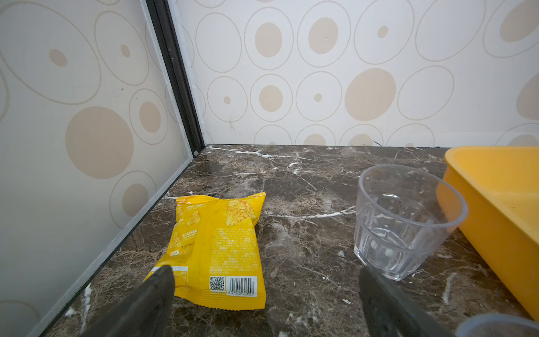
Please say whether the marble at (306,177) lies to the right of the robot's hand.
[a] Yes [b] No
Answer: a
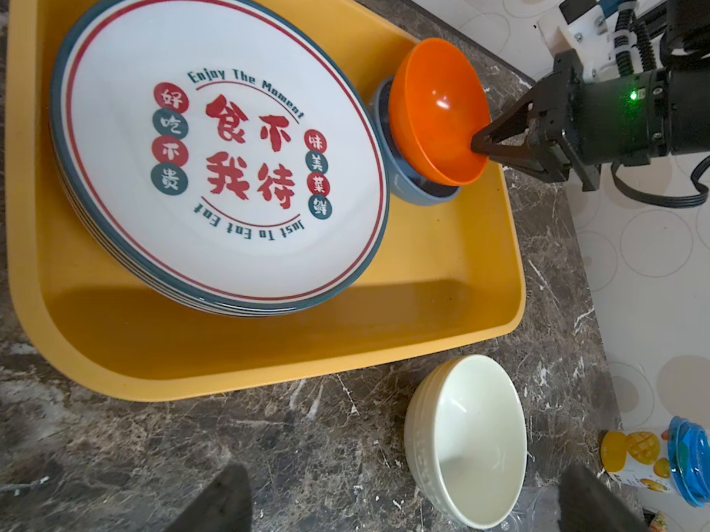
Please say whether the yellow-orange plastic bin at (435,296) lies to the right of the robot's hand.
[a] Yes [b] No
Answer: a
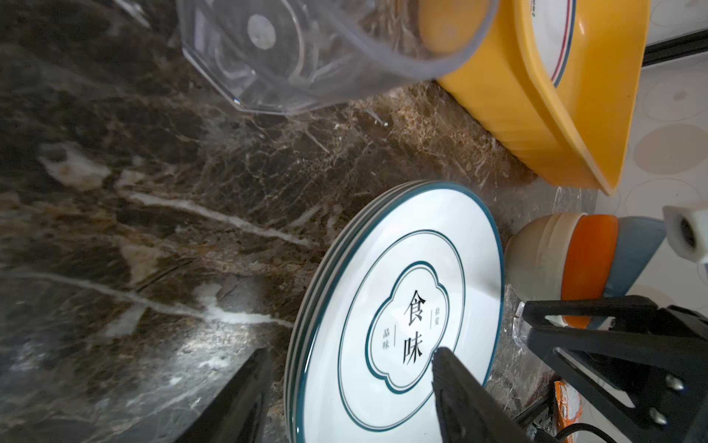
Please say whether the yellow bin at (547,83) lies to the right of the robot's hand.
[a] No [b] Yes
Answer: b
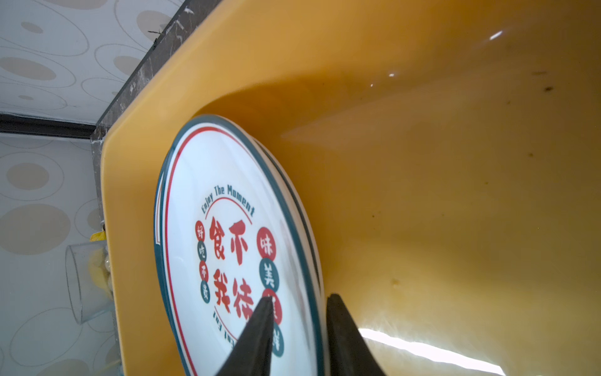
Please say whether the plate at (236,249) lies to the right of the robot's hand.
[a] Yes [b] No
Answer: b
